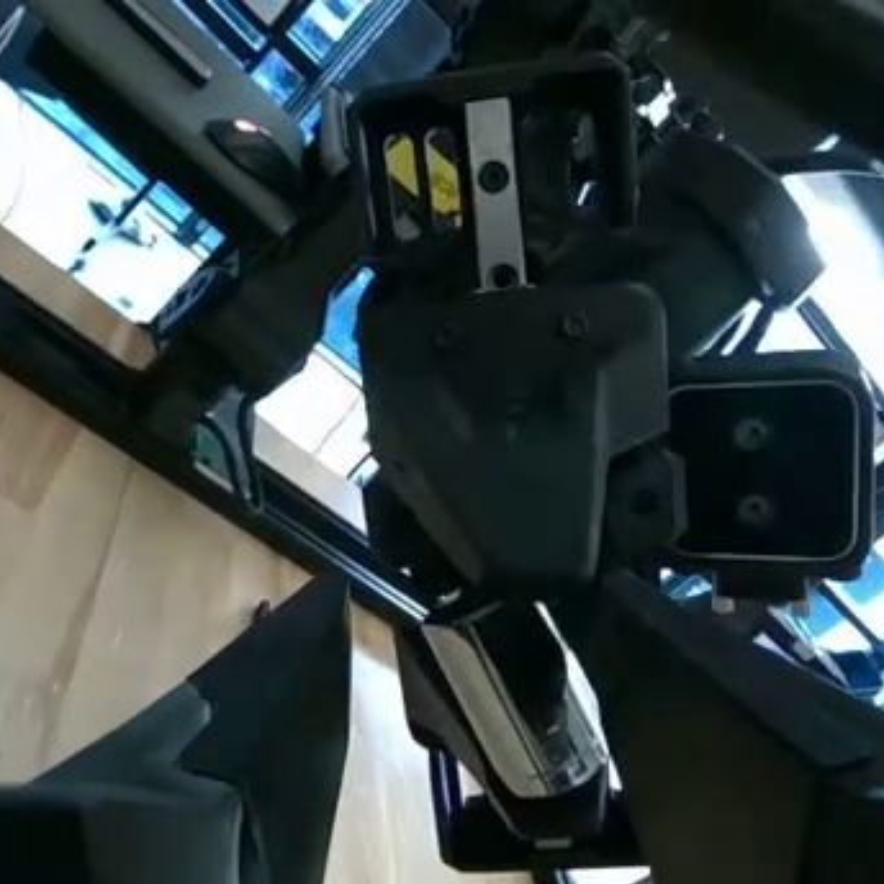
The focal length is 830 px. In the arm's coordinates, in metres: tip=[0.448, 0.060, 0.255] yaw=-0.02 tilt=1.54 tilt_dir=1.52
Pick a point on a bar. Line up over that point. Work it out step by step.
Bar: pixel (525, 707)
Going straight down, the gripper lands at: (479, 607)
Gap right in the image ≈ 0.019 m
Gap up in the image ≈ 0.005 m, ignoring height (the point only appears below the landing spot because of the viewpoint)
Image right, in the arm's axes = (cos(yaw), sin(yaw)) = (cos(-0.02), sin(-0.02)) = (1.000, -0.020)
Image up, in the arm's axes = (-sin(yaw), cos(yaw)) = (0.020, 1.000)
Move = gap right × image right + gap up × image up = 0.019 × (1.000, -0.020) + 0.005 × (0.020, 1.000) = (0.019, 0.005) m
New position = tip + move = (0.448, 0.060) + (0.019, 0.005) = (0.467, 0.065) m
Length of the move = √(0.019² + 0.005²) = 0.01965 m
Lined up before the move (within 0.02 m)? 0.01965 < 0.02, so yes
